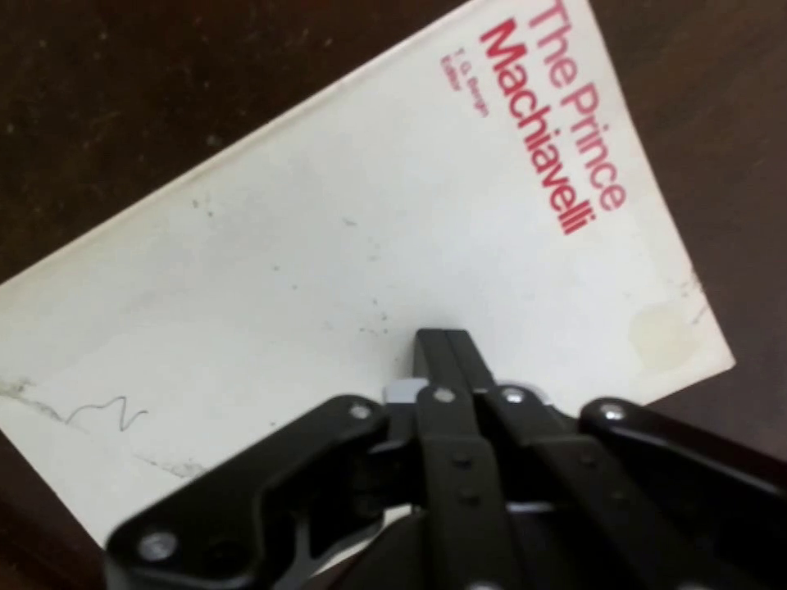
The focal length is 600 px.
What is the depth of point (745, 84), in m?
0.163
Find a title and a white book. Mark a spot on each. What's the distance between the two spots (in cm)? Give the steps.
Title: pixel (573, 206), depth ≈ 16.7 cm
White book: pixel (438, 201), depth ≈ 16.4 cm
Difference in the image plane ≈ 3.8 cm
Depth difference = 16.7 − 16.4 = 0.3 cm
Total distance = √(difference in the image plane² + depth difference²) = √(3.8² + 0.3²) = 3.8 cm
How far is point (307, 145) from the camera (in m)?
0.157
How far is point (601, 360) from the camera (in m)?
0.183
